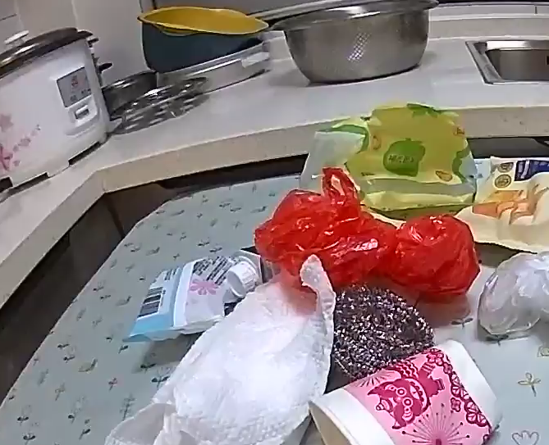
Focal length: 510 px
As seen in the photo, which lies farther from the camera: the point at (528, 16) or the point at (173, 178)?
the point at (528, 16)
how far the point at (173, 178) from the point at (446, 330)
approximately 49cm
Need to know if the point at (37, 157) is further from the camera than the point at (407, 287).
yes
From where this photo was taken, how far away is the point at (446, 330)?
approximately 33cm
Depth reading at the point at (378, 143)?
approximately 43cm
